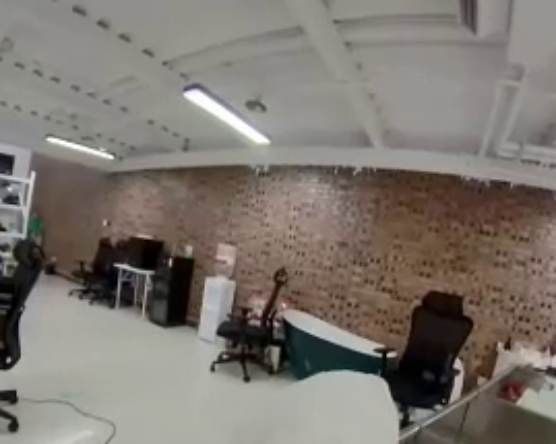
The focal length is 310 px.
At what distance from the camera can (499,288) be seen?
2881mm

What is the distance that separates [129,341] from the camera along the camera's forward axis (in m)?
3.358

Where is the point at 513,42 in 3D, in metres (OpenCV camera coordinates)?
(1.206, -1.026, 1.358)

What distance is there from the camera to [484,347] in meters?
2.833

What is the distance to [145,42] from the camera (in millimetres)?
2712

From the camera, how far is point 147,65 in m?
2.991

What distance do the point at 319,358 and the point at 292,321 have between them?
51.5 centimetres

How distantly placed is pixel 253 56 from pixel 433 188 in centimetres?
237.3

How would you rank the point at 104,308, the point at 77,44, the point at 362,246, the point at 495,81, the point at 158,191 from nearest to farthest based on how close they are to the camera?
the point at 495,81 → the point at 77,44 → the point at 362,246 → the point at 104,308 → the point at 158,191

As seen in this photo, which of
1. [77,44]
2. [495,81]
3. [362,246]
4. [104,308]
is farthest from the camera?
[104,308]

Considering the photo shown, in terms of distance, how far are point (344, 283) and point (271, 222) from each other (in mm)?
1328

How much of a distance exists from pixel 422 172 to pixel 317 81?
161.8 cm

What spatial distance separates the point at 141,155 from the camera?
18.714ft

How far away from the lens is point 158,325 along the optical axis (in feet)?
14.153

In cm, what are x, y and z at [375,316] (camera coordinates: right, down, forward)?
(116.8, 111.6, 348.8)

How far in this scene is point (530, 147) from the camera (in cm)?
250.7

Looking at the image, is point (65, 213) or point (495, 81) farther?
point (65, 213)

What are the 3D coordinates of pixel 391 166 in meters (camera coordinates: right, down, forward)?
(1.327, -0.691, 3.605)

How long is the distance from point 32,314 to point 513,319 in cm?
586.5

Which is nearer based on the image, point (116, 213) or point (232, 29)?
point (232, 29)

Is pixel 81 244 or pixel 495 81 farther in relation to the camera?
pixel 81 244

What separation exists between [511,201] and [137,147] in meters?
5.820

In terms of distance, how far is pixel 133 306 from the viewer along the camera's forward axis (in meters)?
4.945
